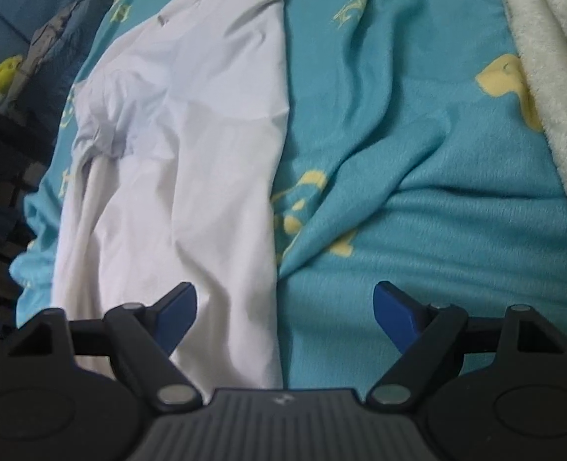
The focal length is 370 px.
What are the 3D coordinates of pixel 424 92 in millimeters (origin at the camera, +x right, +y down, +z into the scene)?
(94, -91, 220)

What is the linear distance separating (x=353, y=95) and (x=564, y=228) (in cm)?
16.1

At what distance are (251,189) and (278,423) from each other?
17.1 cm

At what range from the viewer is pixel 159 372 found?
0.07 m

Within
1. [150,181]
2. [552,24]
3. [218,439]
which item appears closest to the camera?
[218,439]

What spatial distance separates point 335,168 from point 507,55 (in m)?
0.15

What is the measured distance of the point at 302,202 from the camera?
201 millimetres

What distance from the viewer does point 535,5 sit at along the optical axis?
13.4 cm

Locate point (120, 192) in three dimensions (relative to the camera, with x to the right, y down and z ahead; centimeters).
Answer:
(-15.8, -3.4, 33.0)

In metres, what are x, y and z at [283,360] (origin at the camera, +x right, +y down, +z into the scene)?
(0.000, 0.072, 0.194)

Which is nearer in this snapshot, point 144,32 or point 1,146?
point 144,32

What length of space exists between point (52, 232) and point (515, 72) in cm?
49.1

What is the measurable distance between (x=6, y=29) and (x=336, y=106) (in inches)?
58.12

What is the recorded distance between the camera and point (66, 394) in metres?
0.05

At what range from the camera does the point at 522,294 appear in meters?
0.15

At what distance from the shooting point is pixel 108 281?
27.2cm

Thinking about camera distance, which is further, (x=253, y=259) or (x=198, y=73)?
(x=198, y=73)

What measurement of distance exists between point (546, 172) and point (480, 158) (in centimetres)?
4.0

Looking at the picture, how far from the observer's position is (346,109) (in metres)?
0.23

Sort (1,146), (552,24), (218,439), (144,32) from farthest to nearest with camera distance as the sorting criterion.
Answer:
1. (1,146)
2. (144,32)
3. (552,24)
4. (218,439)

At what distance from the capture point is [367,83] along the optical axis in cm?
23.7

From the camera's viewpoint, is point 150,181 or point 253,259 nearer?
point 253,259

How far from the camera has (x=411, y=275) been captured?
182 millimetres
